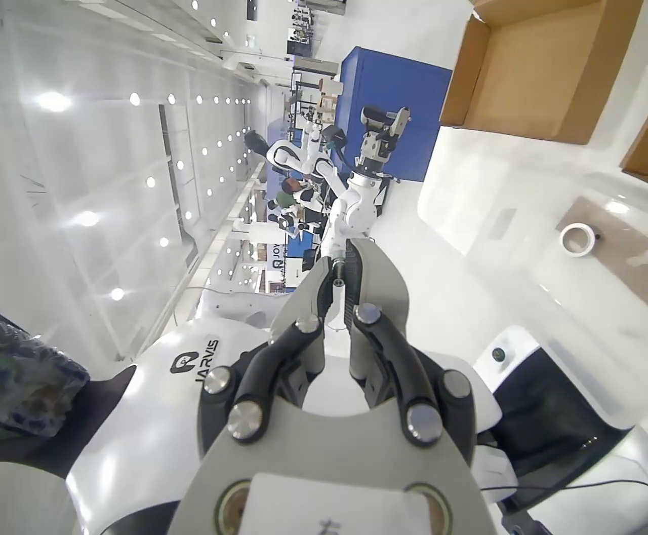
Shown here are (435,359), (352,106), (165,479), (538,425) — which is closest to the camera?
(165,479)

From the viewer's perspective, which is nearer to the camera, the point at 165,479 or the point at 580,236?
the point at 165,479

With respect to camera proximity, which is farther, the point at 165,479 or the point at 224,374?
the point at 165,479

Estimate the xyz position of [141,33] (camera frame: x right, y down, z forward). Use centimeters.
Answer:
(-325.4, -375.1, 361.4)

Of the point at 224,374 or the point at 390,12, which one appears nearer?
the point at 224,374

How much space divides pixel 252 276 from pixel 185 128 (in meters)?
3.604

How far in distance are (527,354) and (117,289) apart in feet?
16.916

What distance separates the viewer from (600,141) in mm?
318

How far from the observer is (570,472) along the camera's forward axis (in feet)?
1.886

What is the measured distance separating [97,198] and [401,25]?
4.634 m

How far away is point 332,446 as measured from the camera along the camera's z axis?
0.180 ft

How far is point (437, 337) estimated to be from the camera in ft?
5.373

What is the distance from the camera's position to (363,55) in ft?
3.995

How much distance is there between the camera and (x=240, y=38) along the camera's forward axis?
566.6cm

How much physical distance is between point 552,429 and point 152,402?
1.006 meters

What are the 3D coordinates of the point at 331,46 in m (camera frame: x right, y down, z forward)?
(-0.057, -4.784, 5.323)

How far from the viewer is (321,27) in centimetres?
515.9

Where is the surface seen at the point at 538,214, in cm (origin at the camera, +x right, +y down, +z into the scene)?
(34.8, -7.3, 40.6)

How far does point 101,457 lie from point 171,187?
5.787m

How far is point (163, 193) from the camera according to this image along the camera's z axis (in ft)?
15.092

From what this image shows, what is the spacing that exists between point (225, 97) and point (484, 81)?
7.560 meters

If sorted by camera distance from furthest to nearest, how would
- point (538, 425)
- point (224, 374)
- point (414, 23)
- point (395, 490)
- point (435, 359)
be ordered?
point (414, 23) → point (538, 425) → point (435, 359) → point (224, 374) → point (395, 490)

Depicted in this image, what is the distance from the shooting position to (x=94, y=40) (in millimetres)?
2882
